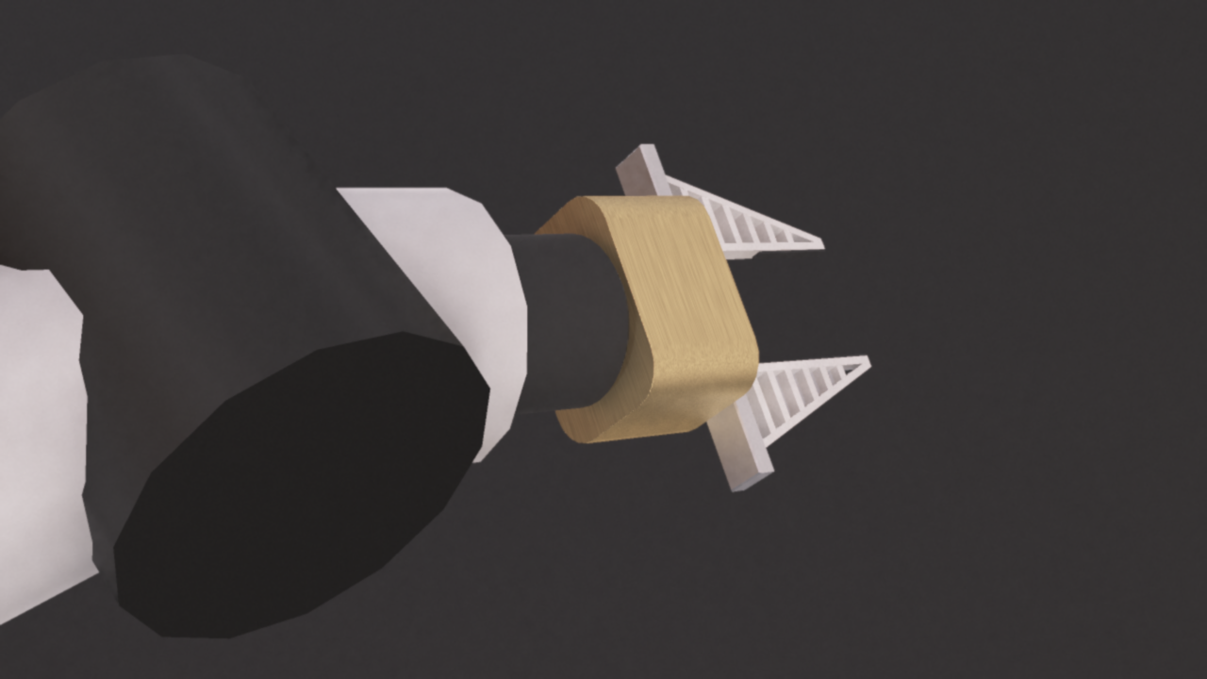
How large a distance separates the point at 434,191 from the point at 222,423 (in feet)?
0.384

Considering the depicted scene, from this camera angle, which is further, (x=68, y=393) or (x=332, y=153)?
(x=332, y=153)

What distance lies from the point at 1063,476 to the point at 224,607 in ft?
3.948

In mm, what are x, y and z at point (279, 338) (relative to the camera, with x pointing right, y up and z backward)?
(-68, 0, -375)

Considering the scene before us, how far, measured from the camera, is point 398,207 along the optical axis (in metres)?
0.445

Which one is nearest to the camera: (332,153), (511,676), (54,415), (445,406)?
(54,415)

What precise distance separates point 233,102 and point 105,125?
3.4 centimetres

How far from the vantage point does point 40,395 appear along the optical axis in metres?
0.381

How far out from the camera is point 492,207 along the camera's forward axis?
1.721 m

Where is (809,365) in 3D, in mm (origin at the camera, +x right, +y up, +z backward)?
(63, -8, -547)

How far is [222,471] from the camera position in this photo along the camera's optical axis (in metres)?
0.383

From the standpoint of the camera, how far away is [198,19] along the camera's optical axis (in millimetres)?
1889

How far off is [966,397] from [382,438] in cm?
122.0

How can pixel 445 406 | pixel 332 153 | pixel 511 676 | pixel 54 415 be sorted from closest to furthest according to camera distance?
pixel 54 415
pixel 445 406
pixel 511 676
pixel 332 153

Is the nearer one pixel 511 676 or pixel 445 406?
pixel 445 406

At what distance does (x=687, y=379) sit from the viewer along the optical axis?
19.35 inches

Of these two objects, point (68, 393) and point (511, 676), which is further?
point (511, 676)

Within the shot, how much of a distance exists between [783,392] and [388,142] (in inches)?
50.41

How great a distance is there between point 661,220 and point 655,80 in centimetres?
132.6

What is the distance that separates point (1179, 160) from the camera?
5.663 ft

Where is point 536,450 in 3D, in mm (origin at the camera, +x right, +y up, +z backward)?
(-59, -97, -1555)

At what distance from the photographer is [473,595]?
1.473 m

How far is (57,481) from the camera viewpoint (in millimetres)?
382
